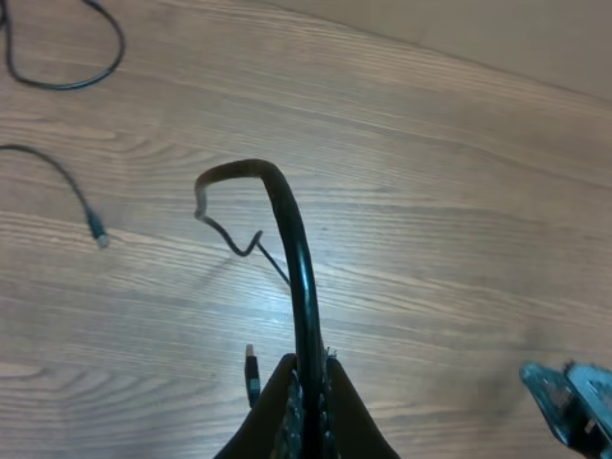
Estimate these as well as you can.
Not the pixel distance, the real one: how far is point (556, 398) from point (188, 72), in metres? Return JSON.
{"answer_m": 0.581}

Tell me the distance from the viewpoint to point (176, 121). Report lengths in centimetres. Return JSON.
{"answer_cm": 54.6}

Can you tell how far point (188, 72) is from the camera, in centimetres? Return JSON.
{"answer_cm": 56.6}

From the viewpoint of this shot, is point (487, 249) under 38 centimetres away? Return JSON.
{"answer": false}

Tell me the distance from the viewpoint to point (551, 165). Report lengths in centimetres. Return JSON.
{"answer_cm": 66.8}

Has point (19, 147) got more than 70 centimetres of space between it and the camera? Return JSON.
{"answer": false}

